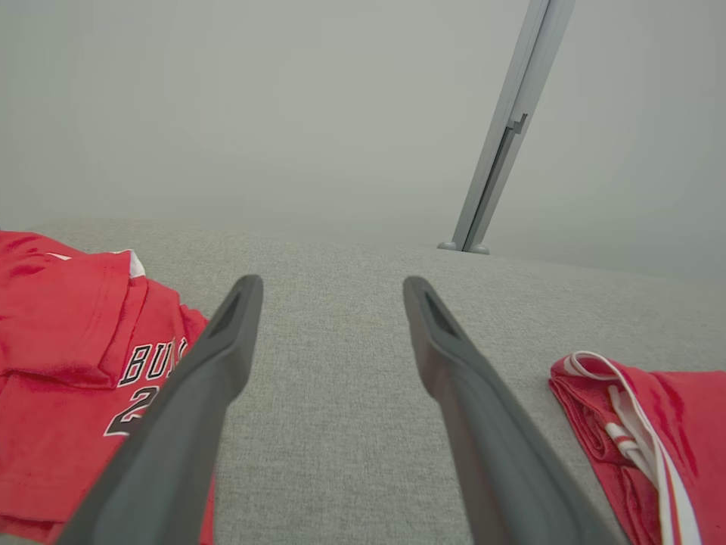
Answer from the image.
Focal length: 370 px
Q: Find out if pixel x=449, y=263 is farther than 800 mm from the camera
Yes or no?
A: no
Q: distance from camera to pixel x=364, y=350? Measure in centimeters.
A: 27.7 cm
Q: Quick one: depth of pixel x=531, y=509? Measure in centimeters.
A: 5.4 cm
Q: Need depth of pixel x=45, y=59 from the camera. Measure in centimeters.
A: 55.3 cm
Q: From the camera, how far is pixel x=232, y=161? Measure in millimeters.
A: 663 mm
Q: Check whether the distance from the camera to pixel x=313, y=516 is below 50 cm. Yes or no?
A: yes
